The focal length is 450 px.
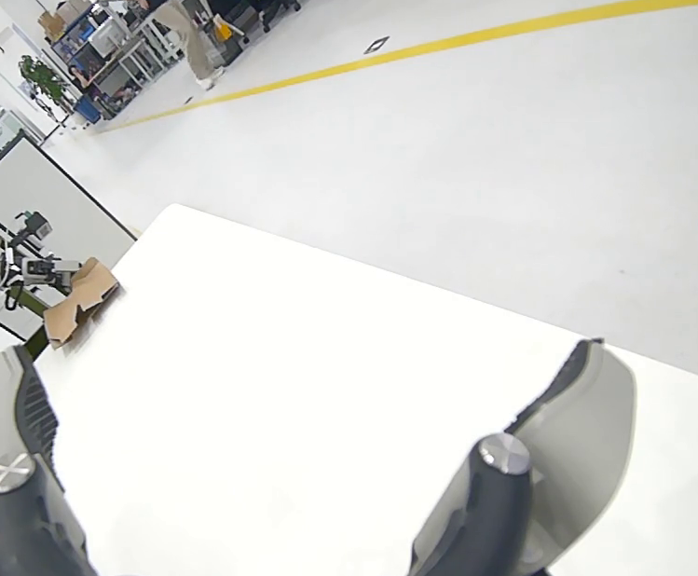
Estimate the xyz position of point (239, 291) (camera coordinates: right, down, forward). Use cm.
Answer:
(-12.7, -0.1, 51.3)

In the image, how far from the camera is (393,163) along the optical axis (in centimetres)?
170.0

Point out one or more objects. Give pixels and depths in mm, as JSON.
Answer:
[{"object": "bare table", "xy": [294, 296], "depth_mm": 456}, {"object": "carton", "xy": [82, 296], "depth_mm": 700}]

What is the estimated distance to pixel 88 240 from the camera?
1.505 m

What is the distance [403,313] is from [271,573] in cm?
21.5

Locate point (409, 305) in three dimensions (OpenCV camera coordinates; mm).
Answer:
(48, 11, 370)

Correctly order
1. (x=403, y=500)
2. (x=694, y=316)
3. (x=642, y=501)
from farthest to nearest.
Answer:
(x=694, y=316) > (x=403, y=500) > (x=642, y=501)

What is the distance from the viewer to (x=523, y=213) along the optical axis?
48.71 inches

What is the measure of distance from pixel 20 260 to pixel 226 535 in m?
0.693

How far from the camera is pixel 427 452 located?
11.22 inches

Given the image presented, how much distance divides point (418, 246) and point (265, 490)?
1102 mm

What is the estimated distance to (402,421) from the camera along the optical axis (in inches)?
12.12

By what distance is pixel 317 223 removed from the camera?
5.589 ft

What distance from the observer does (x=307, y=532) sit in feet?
0.947

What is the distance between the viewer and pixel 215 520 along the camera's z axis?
0.332m

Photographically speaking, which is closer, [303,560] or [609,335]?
[303,560]

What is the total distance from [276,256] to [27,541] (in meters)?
0.469

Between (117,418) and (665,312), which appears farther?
(665,312)
